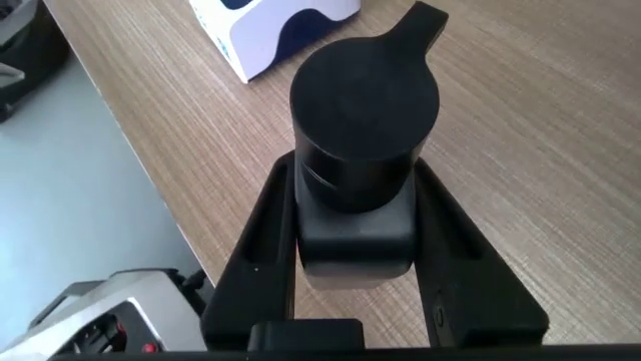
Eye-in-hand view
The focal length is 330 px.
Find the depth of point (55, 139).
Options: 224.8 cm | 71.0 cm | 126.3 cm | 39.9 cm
126.3 cm
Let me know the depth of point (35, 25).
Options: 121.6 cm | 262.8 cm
121.6 cm
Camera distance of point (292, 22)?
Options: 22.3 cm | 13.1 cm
22.3 cm
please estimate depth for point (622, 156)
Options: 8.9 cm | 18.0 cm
18.0 cm
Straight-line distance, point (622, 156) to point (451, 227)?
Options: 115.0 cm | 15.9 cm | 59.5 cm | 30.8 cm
15.9 cm
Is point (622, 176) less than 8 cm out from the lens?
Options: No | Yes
No
